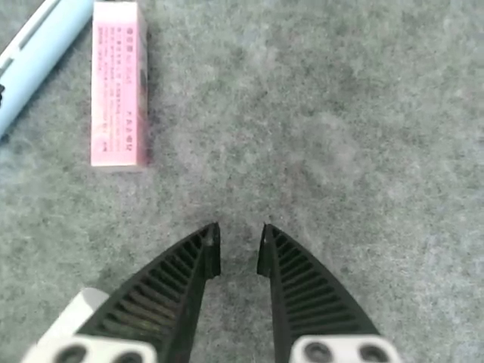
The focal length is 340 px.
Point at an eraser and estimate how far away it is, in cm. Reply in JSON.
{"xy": [117, 84], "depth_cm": 11.9}
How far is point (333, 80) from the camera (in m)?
0.14
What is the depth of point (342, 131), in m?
0.14
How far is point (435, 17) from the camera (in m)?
0.15
